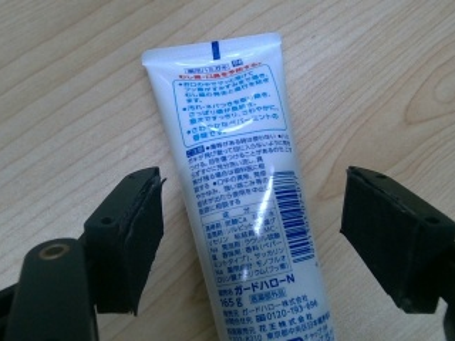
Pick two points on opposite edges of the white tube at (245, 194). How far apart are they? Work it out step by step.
Real size ≈ 4.2 cm
Endpoints: (187, 205), (300, 184)
Size in pixels = √((300 − 187)² + (205 − 184)²) = 115 px
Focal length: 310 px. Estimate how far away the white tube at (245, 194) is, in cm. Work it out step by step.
Distance = focal length × real size / size in pixels = 310 × 4.2 / 115 = 11.3 cm
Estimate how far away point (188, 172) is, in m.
0.115
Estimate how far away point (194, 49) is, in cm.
13.3
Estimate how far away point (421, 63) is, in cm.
15.0
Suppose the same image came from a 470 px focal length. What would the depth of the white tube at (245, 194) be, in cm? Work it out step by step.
Distance = focal length × real size / size in pixels = 470 × 4.2 / 115 = 17.2 cm
